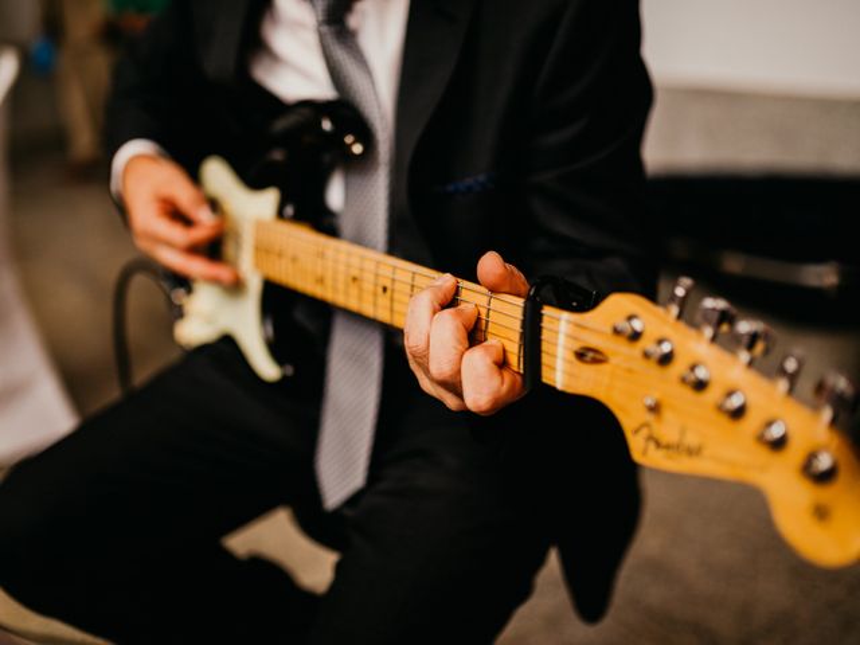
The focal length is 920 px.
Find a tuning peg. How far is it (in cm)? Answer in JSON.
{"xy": [836, 395], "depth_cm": 44.1}
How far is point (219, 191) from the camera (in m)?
0.89
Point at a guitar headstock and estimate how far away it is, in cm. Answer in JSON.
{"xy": [728, 413], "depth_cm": 48.2}
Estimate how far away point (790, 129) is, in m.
1.24
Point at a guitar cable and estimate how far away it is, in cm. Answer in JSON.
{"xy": [121, 309], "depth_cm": 133.2}
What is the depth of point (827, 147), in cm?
118.4
